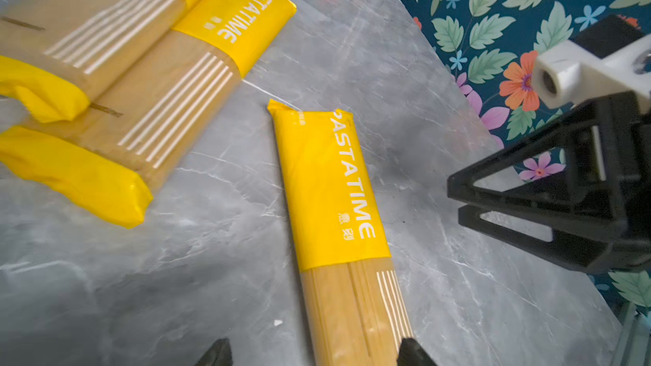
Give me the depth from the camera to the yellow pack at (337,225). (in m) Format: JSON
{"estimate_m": 0.209}
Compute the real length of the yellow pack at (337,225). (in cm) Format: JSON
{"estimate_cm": 13.3}
